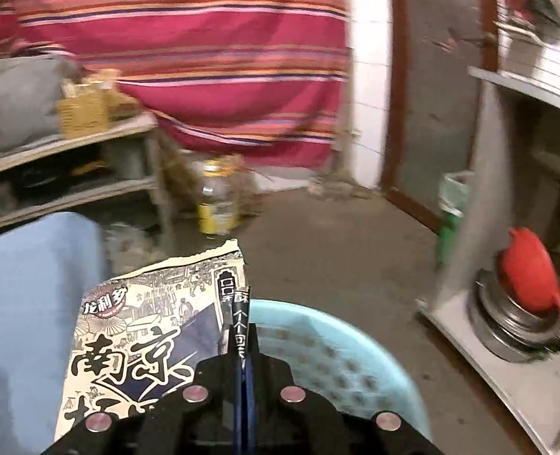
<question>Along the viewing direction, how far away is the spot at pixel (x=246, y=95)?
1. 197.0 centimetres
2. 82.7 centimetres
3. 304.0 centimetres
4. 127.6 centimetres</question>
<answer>4</answer>
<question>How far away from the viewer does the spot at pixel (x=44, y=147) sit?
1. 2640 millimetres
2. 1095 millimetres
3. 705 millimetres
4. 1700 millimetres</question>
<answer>3</answer>
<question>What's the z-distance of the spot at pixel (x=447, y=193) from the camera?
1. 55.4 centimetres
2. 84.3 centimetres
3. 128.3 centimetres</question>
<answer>2</answer>
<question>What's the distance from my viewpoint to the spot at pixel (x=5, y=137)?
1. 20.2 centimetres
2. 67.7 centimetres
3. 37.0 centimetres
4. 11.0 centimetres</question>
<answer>2</answer>
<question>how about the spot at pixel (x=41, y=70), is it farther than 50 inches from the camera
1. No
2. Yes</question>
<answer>1</answer>
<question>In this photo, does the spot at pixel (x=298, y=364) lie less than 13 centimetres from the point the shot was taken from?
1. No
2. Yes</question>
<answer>1</answer>
